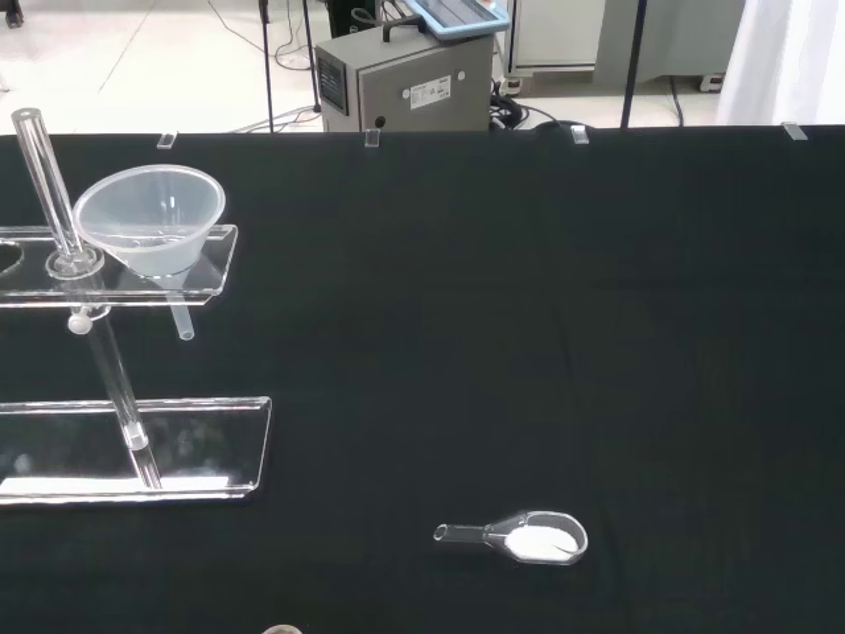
### Tell me if the funnel is wider than 15 cm. (yes/no)
No

### Give the depth of the funnel relative to the camera. Reply in plain English.
The estimated depth of the funnel from the camera is 53 cm.

